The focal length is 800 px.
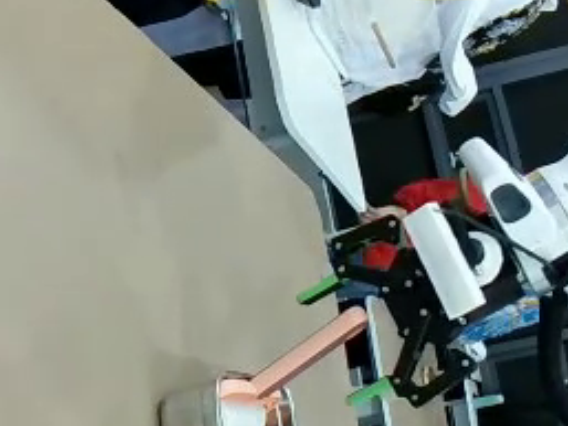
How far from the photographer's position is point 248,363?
807 mm

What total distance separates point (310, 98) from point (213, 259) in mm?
824

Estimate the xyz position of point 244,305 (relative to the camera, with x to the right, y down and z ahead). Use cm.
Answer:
(-4.2, 9.7, 84.2)

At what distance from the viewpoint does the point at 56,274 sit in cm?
51.0

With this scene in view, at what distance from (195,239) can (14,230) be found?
28.8 cm

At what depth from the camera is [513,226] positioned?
553 mm

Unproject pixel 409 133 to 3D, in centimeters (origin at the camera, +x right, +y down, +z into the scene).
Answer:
(81.4, -52.1, 515.3)

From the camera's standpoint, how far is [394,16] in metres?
1.87

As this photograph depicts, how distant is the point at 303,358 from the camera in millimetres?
633

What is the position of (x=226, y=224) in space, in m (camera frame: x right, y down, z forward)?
(-0.061, 0.011, 0.856)

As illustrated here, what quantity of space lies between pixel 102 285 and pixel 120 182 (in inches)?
4.13

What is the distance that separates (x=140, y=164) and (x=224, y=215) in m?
0.18

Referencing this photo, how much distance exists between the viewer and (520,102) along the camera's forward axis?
4.86m

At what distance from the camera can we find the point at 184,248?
0.72 metres

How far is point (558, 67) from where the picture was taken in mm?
4823

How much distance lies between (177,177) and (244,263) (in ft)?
0.53

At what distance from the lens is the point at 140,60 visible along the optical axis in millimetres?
737
